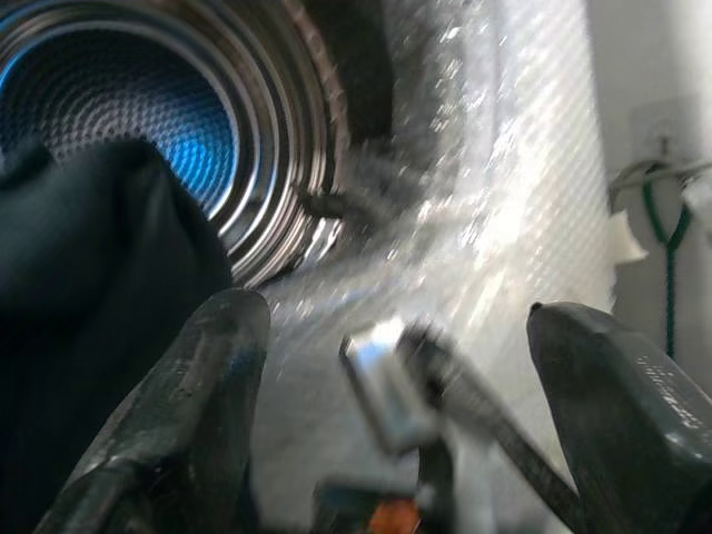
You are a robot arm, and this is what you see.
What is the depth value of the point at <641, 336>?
7.5 centimetres.
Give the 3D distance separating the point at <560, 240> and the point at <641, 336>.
23.3 centimetres.
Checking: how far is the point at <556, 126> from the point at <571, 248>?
8.0 centimetres.
